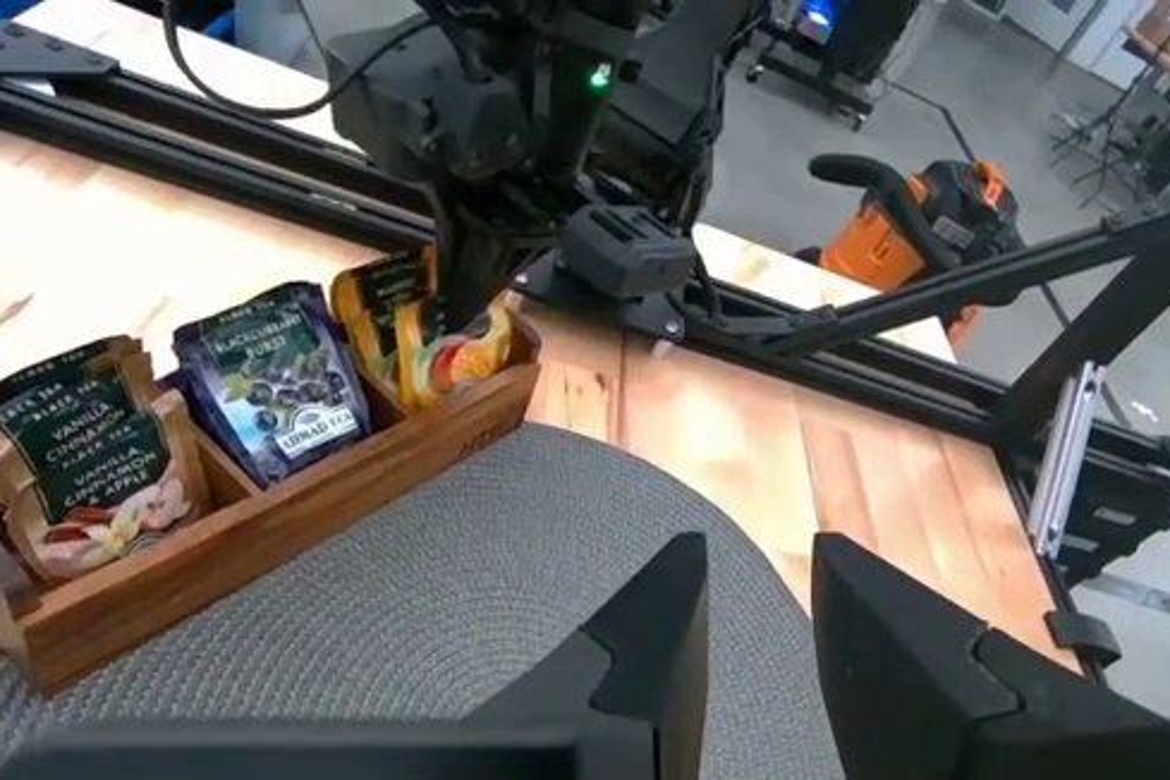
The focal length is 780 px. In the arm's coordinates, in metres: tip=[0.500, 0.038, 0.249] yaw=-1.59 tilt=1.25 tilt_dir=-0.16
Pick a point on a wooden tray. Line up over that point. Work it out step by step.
Wooden tray: at (68, 625)
Spot straight below the gripper: below the picture
Offset right in the picture ~ -0.153 m
Offset up in the picture ~ 0.081 m
Picture right, in the arm's axes = (cos(yaw), sin(yaw)) = (cos(-1.59), sin(-1.59)) = (-0.019, -1.000)
Picture up, in the arm's axes = (-sin(yaw), cos(yaw)) = (1.000, -0.019)
Move = offset right * picture right + offset up * picture up = -0.153 * (-0.019, -1.000) + 0.081 * (1.000, -0.019) = (0.084, 0.151) m
Target = tip + move = (0.500, 0.038) + (0.084, 0.151) = (0.584, 0.189) m
Length of the move = sqrt(0.084**2 + 0.151**2) = 0.173 m
Lined up to begin with (within 0.02 m)? 0.173 >= 0.02, so no
